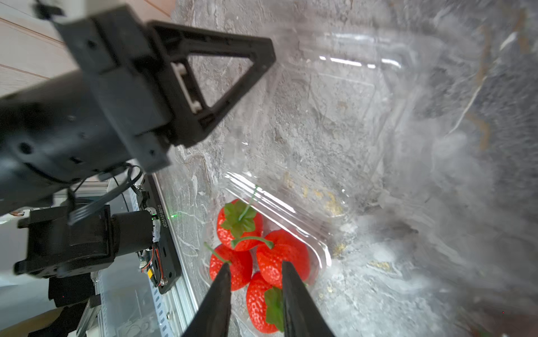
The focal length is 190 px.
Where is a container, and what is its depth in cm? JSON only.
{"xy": [307, 149], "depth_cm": 16.3}
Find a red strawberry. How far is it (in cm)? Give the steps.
Pixel: (232, 227)
Edge pixels: (218, 213), (252, 236)
Span in pixels = √((252 - 218)² + (236 - 213)²) = 41 px
True span ≈ 3.6 cm
Distance from the camera = focal length × true span / span in pixels = 190 × 3.6 / 41 = 16.7 cm
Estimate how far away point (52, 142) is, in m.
0.092
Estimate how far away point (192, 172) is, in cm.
27.9
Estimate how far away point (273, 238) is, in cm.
15.9
